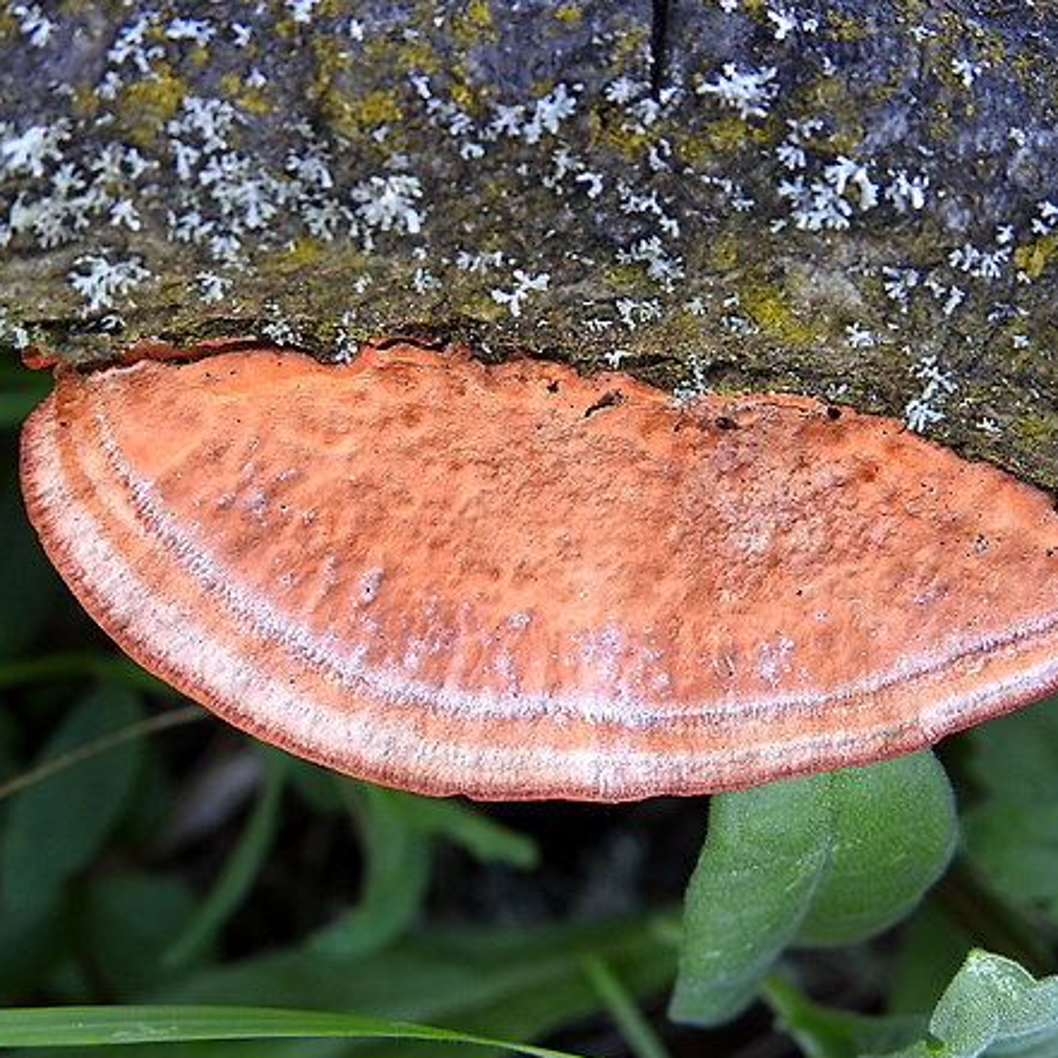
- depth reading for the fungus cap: 11.5 cm.
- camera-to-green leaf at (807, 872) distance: 12.9 cm.
